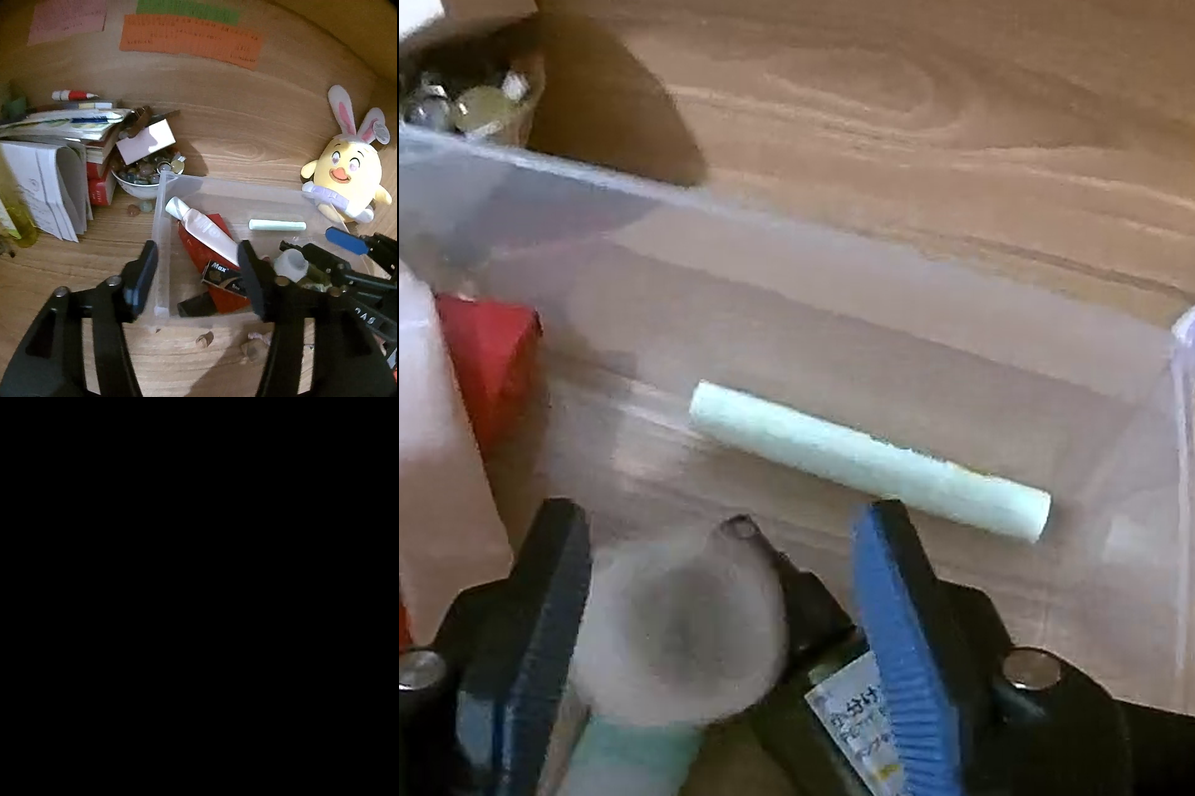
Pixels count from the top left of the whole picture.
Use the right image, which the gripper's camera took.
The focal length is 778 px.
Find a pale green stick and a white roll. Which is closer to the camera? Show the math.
Pale green stick: at (863, 461), depth ≈ 21.1 cm
White roll: at (686, 637), depth ≈ 14.6 cm
Comparison: 14.6 < 21.1
Answer: white roll
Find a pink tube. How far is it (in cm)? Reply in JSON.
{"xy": [410, 405], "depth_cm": 18.8}
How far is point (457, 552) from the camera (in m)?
0.165
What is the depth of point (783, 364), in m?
0.223
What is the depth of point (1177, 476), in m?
0.138
